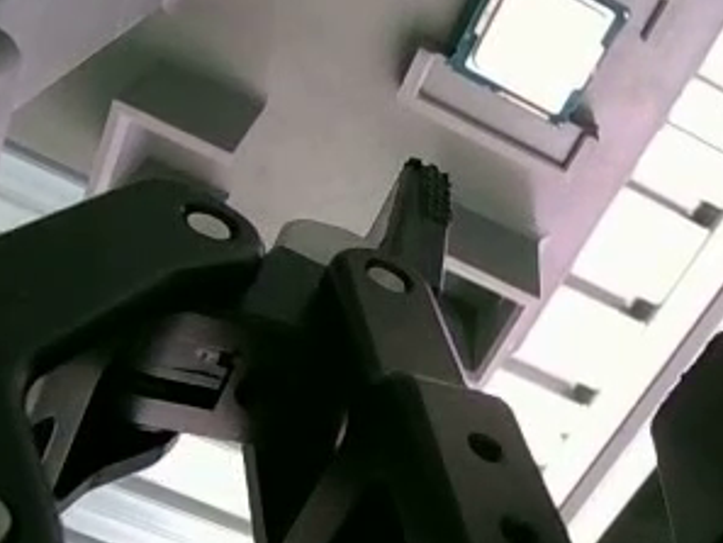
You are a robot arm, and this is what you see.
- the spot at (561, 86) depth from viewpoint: 27.2 cm
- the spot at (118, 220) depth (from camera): 10.9 cm
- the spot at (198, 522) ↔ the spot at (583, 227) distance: 20.0 cm
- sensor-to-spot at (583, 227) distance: 30.7 cm
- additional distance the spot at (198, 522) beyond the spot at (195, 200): 27.6 cm
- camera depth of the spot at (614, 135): 28.8 cm
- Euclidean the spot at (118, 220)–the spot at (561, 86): 18.8 cm
